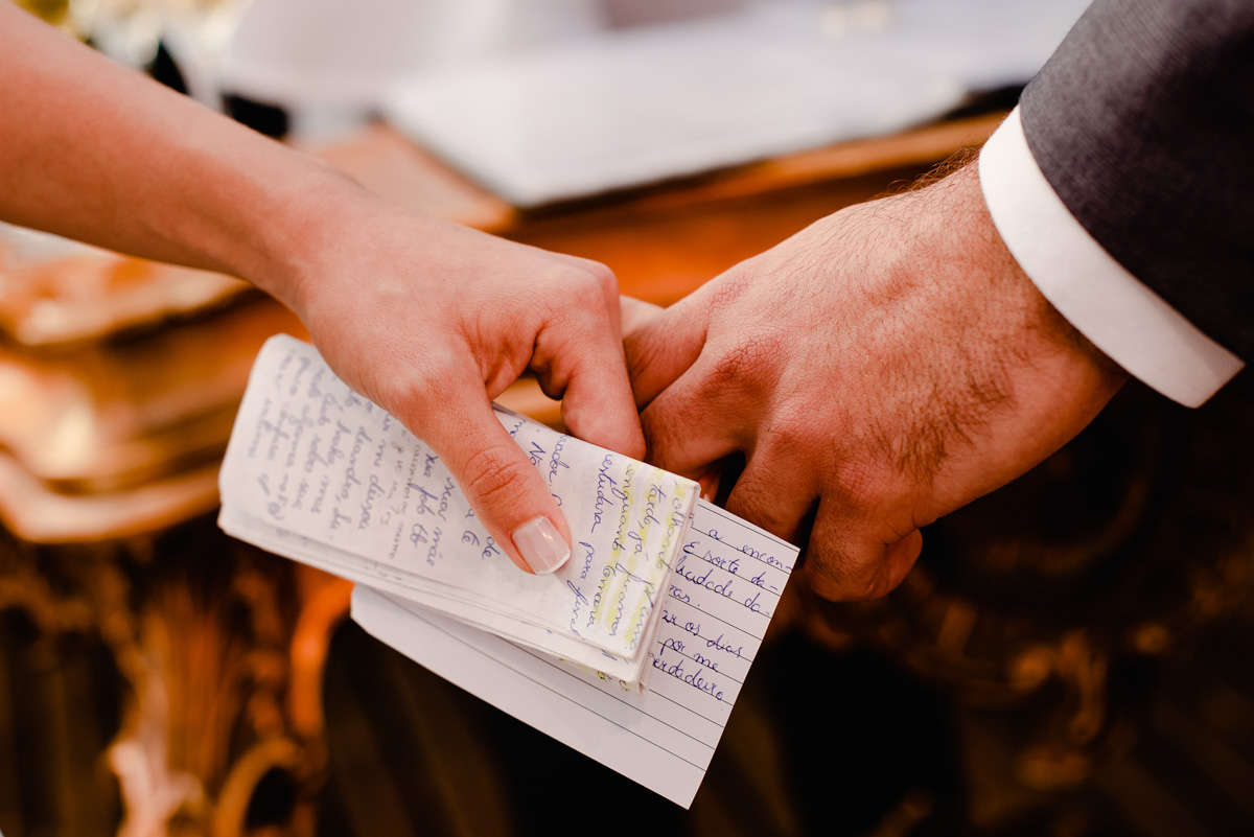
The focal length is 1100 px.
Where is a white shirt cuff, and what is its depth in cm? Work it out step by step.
Pixel: (1095, 278)
Edge pixels: (979, 153), (1205, 398)
Span in the image = √((1205 - 979)² + (398 - 153)²) = 333 px
Real span ≈ 9.0 cm
Depth = focal length · real span / span in the image = 1100 · 9.0 / 333 = 29.7 cm
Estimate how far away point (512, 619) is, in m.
0.310
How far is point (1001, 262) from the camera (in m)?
0.311
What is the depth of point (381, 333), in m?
0.311
